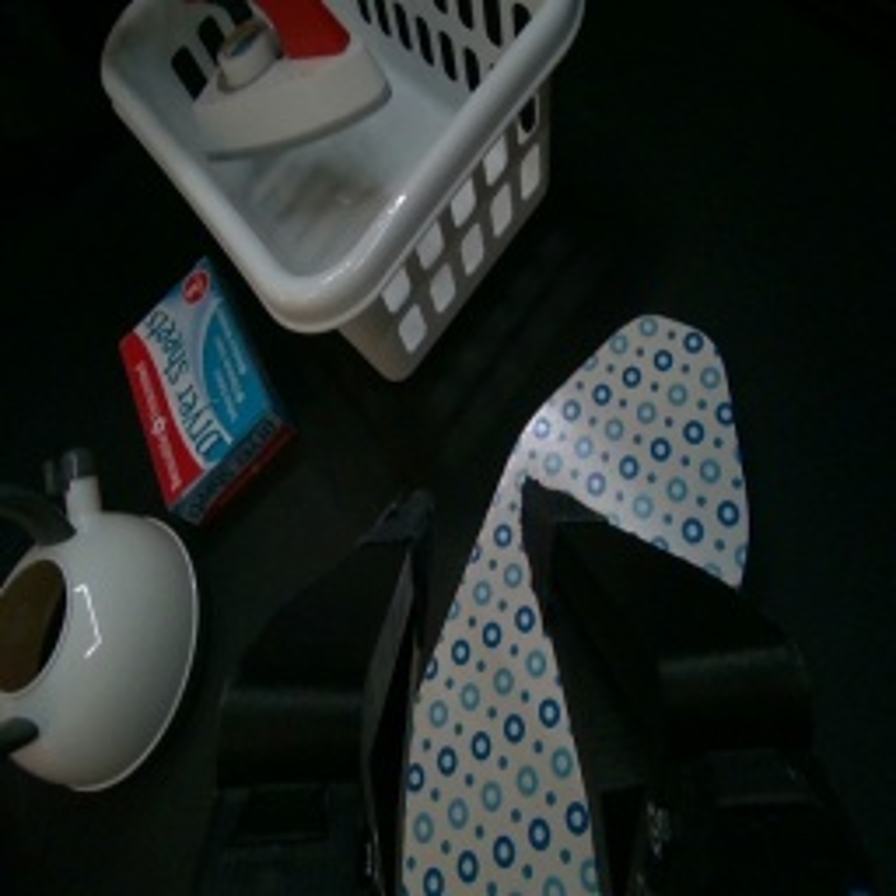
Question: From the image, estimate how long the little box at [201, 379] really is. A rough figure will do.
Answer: 5 in.

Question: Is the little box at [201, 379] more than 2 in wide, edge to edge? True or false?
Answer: True.

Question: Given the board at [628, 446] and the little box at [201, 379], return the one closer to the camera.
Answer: The board.

